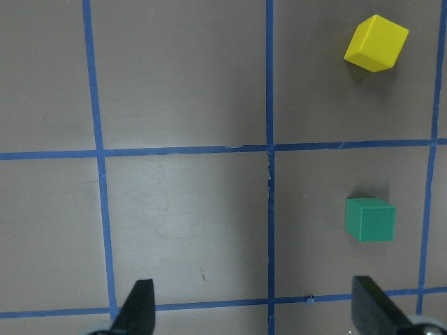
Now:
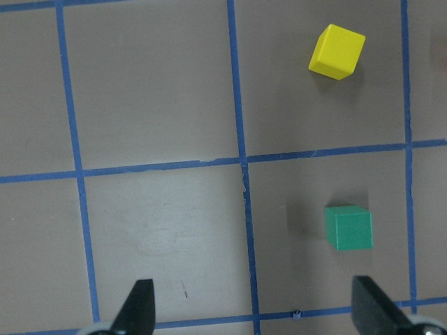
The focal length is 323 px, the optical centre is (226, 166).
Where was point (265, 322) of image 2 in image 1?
[280, 305]
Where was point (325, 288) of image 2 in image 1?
[339, 276]
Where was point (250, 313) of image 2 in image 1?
[265, 296]
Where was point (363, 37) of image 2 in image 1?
[407, 31]
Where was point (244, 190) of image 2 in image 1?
[269, 178]
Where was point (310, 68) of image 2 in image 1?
[346, 58]
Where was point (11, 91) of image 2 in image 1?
[28, 61]
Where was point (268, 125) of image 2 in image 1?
[298, 113]
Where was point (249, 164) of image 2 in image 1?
[276, 152]
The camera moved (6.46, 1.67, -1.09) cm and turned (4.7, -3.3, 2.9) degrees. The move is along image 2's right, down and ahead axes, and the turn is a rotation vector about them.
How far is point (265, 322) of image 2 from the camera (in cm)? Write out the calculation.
Match in image 1: (280, 305)
Lens distortion: small
With the camera's turn undone = (280, 305) rotated by (-4.7, 3.3, -2.9) degrees = (310, 336)
Shift in x = 310 - 265 = 45 px
Pixels from centre = 310 - 226 = 84 px
Depth = (focal length * move right - pixels from centre * move ahead) / shift = (323 * 6.46 - 84 * (-1.09)) / 45 = (2086.58 - (-91.56)) / 45 = 2178.14 / 45 = 48.4 cm
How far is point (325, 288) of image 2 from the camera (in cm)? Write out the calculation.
Match in image 1: (339, 276)
Lens distortion: small
With the camera's turn undone = (339, 276) rotated by (-4.7, 3.3, -2.9) degrees = (371, 303)
Shift in x = 371 - 325 = 46 px
Pixels from centre = 371 - 226 = 145 px
Depth = (focal length * move right - pixels from centre * move ahead) / shift = (323 * 6.46 - 145 * (-1.09)) / 46 = (2086.58 - (-158.05)) / 46 = 2244.63 / 46 = 48.8 cm
